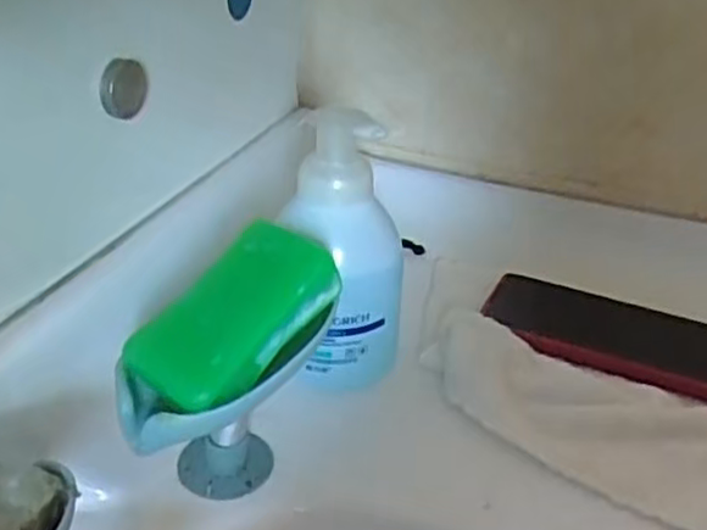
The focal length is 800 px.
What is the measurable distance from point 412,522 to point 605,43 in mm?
367

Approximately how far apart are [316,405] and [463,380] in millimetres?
92

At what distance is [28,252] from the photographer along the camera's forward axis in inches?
26.92

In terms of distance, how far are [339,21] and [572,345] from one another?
35.3cm

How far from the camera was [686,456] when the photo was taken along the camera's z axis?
17.50 inches

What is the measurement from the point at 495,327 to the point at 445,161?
0.674ft

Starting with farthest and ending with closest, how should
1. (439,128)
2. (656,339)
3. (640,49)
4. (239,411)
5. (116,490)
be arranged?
1. (439,128)
2. (640,49)
3. (656,339)
4. (116,490)
5. (239,411)

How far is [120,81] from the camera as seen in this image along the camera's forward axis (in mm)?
423

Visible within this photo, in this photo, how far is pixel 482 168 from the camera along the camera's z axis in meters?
0.682

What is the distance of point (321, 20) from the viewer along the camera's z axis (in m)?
0.709

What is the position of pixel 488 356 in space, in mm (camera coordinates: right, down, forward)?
(85, 58, 504)

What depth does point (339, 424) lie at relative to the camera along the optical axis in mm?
467

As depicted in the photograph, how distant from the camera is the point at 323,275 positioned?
0.412 meters

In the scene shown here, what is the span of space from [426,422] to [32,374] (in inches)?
8.55

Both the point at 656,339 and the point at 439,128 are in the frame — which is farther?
the point at 439,128

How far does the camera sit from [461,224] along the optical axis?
0.654 m

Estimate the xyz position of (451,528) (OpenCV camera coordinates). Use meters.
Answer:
(0.051, 0.136, 0.415)

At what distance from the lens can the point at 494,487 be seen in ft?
1.417

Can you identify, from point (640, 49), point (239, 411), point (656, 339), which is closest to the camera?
point (239, 411)

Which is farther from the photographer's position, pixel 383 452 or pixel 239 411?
pixel 383 452

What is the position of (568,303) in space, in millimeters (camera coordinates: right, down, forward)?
(154, 28, 568)

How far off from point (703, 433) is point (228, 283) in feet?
0.928
